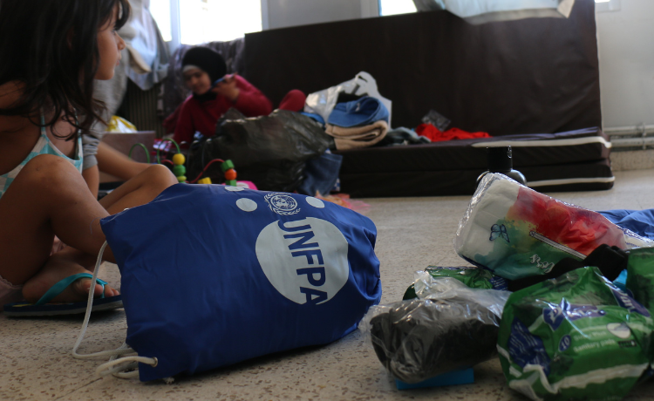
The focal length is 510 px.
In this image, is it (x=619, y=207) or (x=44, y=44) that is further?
(x=619, y=207)

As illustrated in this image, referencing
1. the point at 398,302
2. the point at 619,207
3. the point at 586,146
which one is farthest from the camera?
the point at 586,146

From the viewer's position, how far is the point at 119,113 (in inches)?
166

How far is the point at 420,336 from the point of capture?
554 millimetres

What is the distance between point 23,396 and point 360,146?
94.7 inches

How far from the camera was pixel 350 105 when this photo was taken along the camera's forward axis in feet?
9.58

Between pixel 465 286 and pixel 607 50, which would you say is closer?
pixel 465 286

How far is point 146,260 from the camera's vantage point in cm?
63

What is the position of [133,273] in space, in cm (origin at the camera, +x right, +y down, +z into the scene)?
(-23, 9, 62)

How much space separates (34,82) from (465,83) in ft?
8.98

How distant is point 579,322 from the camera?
494mm

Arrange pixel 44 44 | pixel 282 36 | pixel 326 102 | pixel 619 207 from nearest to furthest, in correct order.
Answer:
pixel 44 44 < pixel 619 207 < pixel 326 102 < pixel 282 36

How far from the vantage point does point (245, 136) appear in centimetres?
248

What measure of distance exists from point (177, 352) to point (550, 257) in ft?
1.63

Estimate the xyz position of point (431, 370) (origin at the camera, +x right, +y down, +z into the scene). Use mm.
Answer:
(111, 180, 547)

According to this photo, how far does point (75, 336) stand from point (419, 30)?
2939 millimetres

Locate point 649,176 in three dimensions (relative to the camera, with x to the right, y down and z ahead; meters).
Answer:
(1.85, -0.14, 2.94)

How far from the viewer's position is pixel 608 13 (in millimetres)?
3318

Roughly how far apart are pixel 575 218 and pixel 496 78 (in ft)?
8.79

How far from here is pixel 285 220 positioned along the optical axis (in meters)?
0.71

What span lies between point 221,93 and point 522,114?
1.84 meters

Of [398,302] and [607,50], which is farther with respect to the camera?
[607,50]

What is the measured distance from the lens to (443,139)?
3055 millimetres
